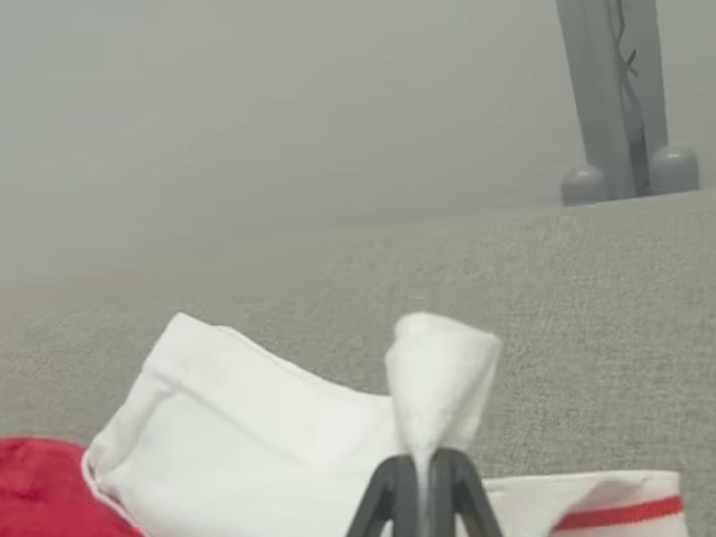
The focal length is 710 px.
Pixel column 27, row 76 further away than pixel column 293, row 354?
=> Yes.
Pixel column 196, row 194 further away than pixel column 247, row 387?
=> Yes.
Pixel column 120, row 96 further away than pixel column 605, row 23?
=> Yes.
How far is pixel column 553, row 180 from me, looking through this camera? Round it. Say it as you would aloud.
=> Sixty-four centimetres.
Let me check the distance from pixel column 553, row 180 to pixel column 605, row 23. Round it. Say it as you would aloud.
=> Thirteen centimetres.
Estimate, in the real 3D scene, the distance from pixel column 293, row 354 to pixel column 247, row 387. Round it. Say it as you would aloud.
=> Fifteen centimetres.
